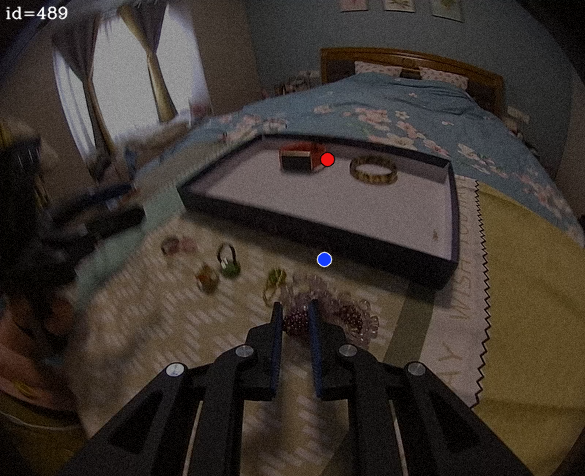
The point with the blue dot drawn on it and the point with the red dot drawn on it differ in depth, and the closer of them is the point with the blue dot drawn on it.
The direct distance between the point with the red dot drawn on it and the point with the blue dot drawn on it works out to 18.4cm.
